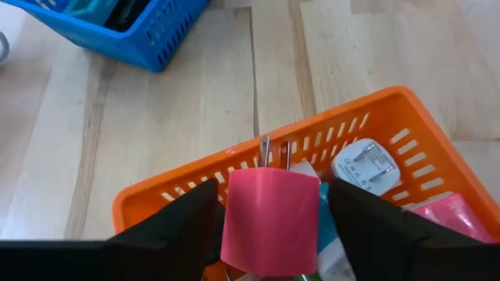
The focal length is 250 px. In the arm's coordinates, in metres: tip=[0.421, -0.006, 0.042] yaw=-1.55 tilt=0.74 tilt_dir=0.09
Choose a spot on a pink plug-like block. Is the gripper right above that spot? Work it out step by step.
Pink plug-like block: pixel (270, 220)
Where the gripper would land: (275, 187)
Offset right in the picture ≈ -0.002 m
Offset up in the picture ≈ -0.015 m
Picture right, in the arm's axes = (cos(yaw), sin(yaw)) = (cos(-1.55), sin(-1.55)) = (0.021, -1.000)
Picture up, in the arm's axes = (-sin(yaw), cos(yaw)) = (1.000, 0.021)
Move = offset right × picture right + offset up × picture up = -0.002 × (0.021, -1.000) + (-0.015) × (1.000, 0.021) = (-0.015, 0.002) m
Target = tip + move = (0.421, -0.006) + (-0.015, 0.002) = (0.406, -0.004) m
Distance to move = √((-0.015)² + 0.002²) = 0.015 m
Lined up (within 0.02 m)? 0.015 < 0.02, so yes
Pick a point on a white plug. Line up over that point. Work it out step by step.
White plug: pixel (361, 165)
Where the gripper would land: (275, 187)
Offset right in the picture ≈ 0.044 m
Offset up in the picture ≈ 0.014 m
Picture right, in the arm's axes = (cos(yaw), sin(yaw)) = (cos(-1.55), sin(-1.55)) = (0.021, -1.000)
Picture up, in the arm's axes = (-sin(yaw), cos(yaw)) = (1.000, 0.021)
Move = offset right × picture right + offset up × picture up = 0.044 × (0.021, -1.000) + 0.014 × (1.000, 0.021) = (0.015, -0.044) m
Target = tip + move = (0.421, -0.006) + (0.015, -0.044) = (0.436, -0.050) m
Distance to move = √(0.015² + (-0.044)²) = 0.046 m
Lined up to begin with (within 0.02 m)? 0.046 ≥ 0.02, so no
